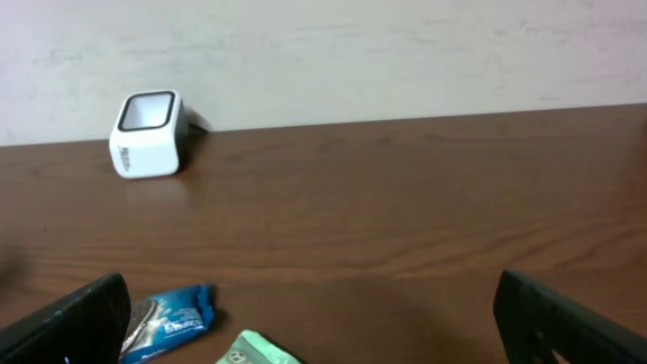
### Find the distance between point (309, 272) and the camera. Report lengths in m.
Around 0.336 metres

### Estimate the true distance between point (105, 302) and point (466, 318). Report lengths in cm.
Around 27.3 centimetres

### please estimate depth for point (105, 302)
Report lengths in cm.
Around 8.2 centimetres

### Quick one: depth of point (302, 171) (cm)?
Around 49.1 centimetres

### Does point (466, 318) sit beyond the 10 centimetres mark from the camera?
Yes

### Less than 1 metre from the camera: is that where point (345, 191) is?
Yes

